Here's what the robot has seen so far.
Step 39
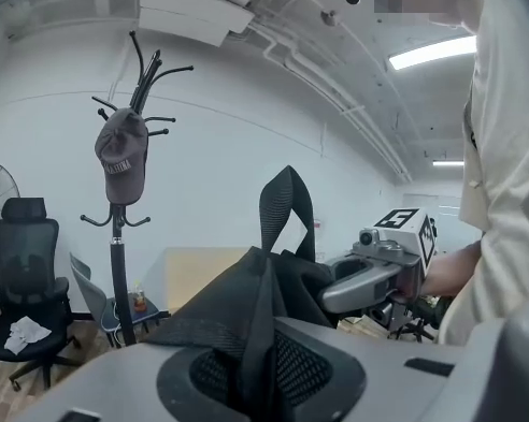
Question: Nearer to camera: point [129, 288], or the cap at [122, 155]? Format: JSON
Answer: {"answer": "cap at [122, 155]"}

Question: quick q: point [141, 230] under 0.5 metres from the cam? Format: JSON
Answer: {"answer": false}

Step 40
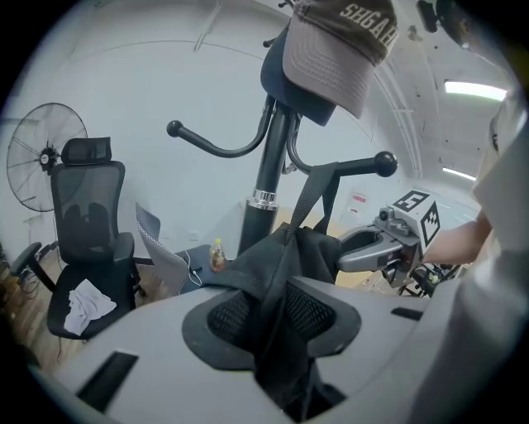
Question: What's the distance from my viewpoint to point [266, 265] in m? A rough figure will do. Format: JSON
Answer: {"answer_m": 0.1}

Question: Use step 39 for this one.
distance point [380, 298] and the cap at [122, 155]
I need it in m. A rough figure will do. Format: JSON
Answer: {"answer_m": 0.6}

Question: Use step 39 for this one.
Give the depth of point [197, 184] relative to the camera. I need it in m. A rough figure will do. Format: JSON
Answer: {"answer_m": 1.4}

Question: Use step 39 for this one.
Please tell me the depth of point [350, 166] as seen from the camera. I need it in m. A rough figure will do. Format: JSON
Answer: {"answer_m": 2.8}

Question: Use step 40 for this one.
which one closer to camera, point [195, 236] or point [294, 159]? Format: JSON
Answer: {"answer": "point [294, 159]"}

